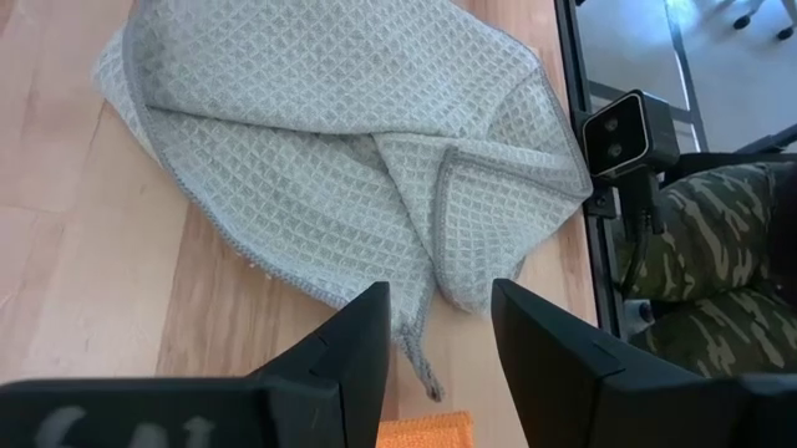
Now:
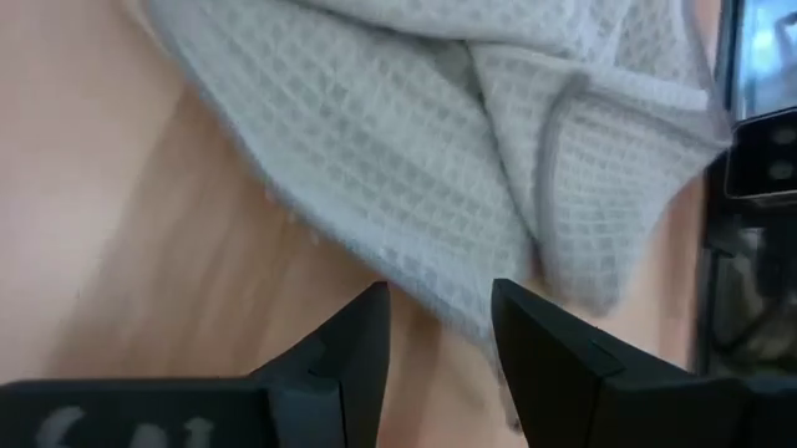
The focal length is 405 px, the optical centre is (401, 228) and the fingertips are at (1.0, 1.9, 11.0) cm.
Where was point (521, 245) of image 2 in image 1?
[427, 268]
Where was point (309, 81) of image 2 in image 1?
[264, 177]
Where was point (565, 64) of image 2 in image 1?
[438, 140]
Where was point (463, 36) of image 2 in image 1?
[366, 131]
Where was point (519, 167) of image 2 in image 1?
[417, 212]
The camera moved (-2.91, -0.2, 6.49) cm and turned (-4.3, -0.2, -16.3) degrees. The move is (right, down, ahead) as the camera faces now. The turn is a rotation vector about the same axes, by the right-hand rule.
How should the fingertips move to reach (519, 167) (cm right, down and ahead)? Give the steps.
In image 1: (417, 212)
Lens distortion: small
With the camera's turn undone = (417, 212) rotated by (4.3, 0.2, 16.3) degrees = (427, 187)
Parallax in x = 427 − 519 = -92 px
Pixels from centre = 427 − 401 = 26 px
Depth = (focal length × move right − pixels from centre × move ahead) / parallax = (405 × (-2.91) − 26 × 6.49) / (-92) = (-1178.55 − 168.74) / (-92) = -1347.29 / (-92) = 14.6 cm
Right of the camera = (x − centre x) × depth / focal length = (519 − 401) × 14.6 / 405 = 4.3 cm
Down from the camera = (y − centre y) × depth / focal length = (167 − 228) × 14.6 / 405 = -2.2 cm
Offset = (right, down, depth) − fingertips = (4.3, -2.2, 14.6) − (1.0, 1.9, 11.0) = (3.3, -4.1, 3.6) cm
Between the fingers? no
